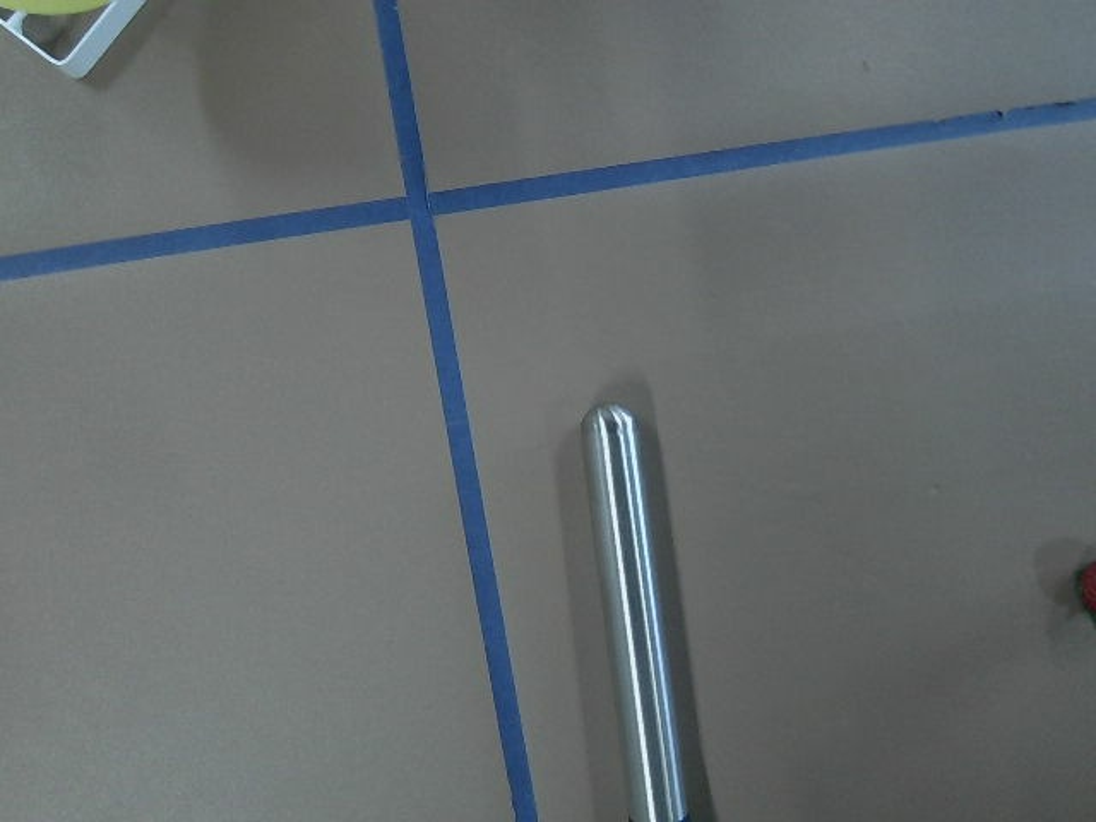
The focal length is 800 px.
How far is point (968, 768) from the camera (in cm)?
36.3
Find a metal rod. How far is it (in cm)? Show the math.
Position in the image: (610, 432)
Opposite edges: (606, 617), (659, 611)
Size in pixels = sqrt((659 - 606)^2 + (617 - 611)^2) = 53 px
Actual size: about 2.2 cm
Depth = focal length * actual size / size in pixels = 800 * 2.2 / 53 = 33.2 cm
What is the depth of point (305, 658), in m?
0.336
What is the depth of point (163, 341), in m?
0.329
